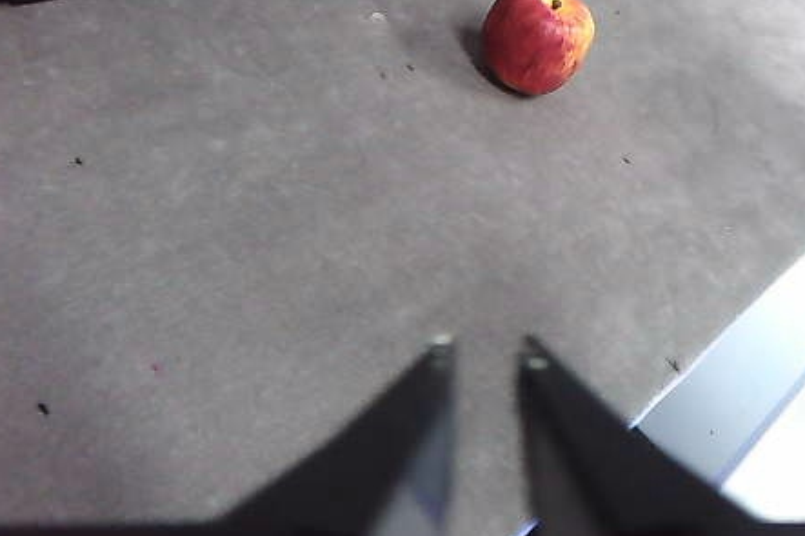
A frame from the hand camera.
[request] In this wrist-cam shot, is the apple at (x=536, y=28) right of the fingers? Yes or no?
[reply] yes
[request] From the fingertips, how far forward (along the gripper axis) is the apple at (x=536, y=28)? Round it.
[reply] I'd say 43 cm.
